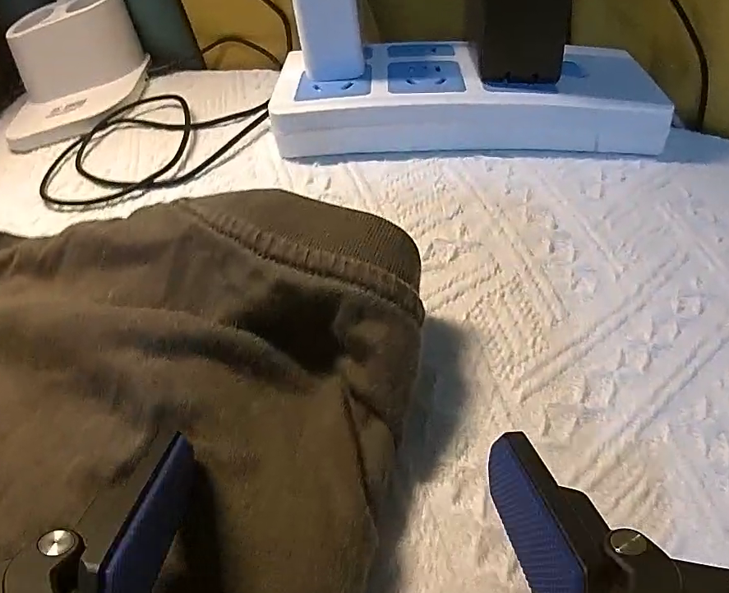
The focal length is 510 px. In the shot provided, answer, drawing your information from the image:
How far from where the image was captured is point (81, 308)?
0.14m

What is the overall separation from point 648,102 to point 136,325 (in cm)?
22.4

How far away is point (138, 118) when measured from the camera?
26.8 centimetres

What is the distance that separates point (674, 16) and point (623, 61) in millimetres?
41

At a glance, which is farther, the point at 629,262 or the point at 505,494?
the point at 629,262

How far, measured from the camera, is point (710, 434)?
121 mm

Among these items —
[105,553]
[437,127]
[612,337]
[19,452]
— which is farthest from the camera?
[437,127]

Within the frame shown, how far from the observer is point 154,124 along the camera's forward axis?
258mm

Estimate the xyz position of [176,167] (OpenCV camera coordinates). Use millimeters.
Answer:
(-91, -63, 229)

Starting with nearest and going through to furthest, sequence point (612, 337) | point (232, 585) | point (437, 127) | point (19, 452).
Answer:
point (232, 585) < point (19, 452) < point (612, 337) < point (437, 127)

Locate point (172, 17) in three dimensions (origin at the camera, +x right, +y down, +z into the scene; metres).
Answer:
(-0.126, -0.188, 0.284)

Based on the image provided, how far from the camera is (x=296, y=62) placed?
235mm

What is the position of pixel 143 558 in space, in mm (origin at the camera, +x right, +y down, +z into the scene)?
(-38, 45, 73)

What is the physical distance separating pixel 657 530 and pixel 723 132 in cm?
21.6

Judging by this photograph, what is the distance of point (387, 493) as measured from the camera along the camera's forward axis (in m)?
0.12

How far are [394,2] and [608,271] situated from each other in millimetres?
172

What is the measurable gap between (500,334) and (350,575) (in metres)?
0.09

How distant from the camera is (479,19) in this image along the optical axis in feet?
0.62

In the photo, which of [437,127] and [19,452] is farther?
[437,127]

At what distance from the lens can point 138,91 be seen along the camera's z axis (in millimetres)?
285

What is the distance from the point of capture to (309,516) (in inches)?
4.12

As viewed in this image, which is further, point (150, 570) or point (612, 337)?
point (612, 337)

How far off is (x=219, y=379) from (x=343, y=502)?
4.3cm
